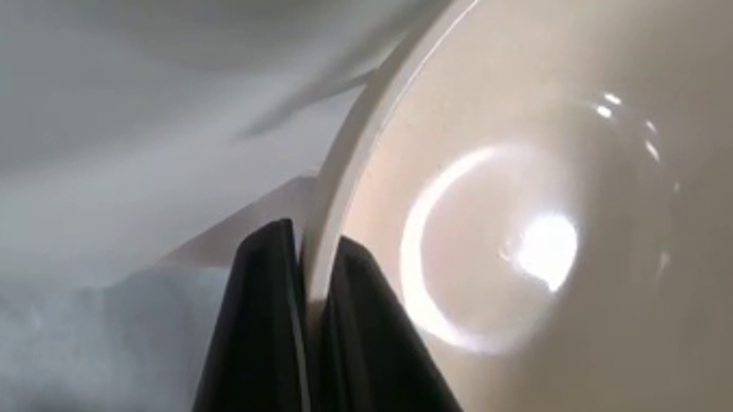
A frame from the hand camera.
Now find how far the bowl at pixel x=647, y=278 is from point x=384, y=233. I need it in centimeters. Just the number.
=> 7.2
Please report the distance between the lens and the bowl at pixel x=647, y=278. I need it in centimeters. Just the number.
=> 18.6
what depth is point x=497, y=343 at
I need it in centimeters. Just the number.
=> 17.9
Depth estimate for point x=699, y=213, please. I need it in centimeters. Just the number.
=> 18.3
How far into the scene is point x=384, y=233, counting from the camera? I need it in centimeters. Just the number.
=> 15.7
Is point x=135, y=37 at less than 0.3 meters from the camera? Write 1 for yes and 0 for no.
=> 1
